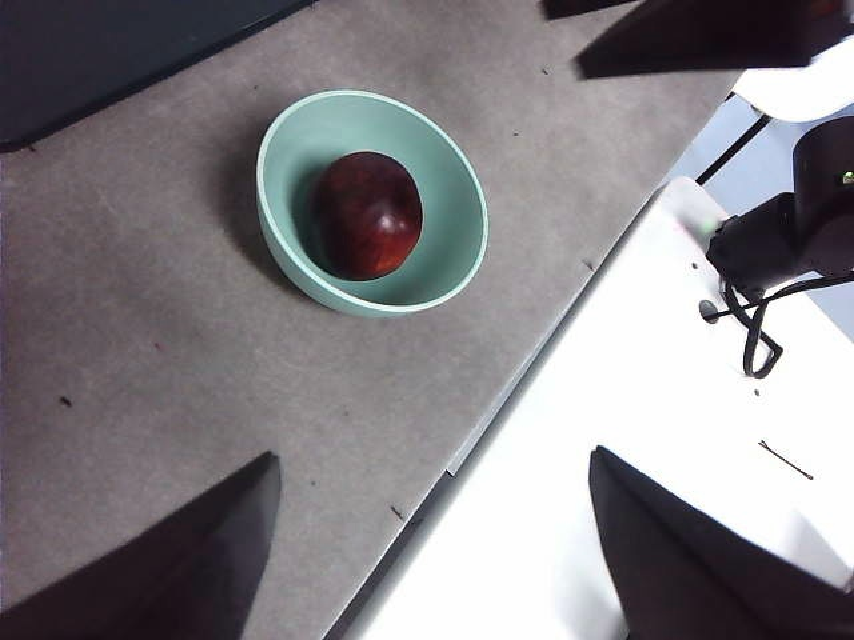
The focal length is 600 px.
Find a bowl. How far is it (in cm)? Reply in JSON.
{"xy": [330, 126], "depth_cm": 32.1}
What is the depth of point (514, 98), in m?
0.445
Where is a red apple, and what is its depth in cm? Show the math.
Location: (366, 219)
Edge pixels: (367, 152), (367, 279)
Size in the image = 279 - 152 = 127 px
Real size: about 6.3 cm
Depth = focal length * real size / size in the image = 600 * 6.3 / 127 = 29.8 cm
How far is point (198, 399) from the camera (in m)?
0.283
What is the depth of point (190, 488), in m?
0.270
